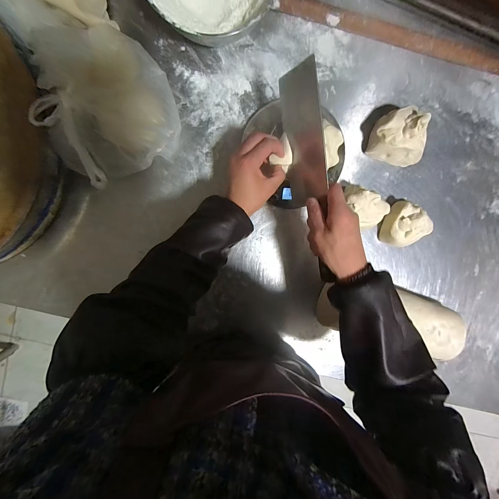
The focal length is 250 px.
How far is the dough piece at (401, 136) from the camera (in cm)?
45.9
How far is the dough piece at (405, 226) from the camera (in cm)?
49.8
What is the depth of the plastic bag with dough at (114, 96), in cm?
40.4
